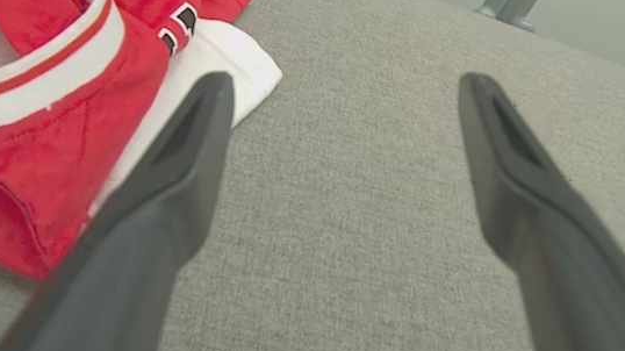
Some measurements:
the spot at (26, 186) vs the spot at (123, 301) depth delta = 4.0 inches
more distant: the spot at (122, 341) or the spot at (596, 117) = the spot at (596, 117)
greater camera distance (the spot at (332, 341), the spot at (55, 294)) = the spot at (332, 341)
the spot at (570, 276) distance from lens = 2.8 inches
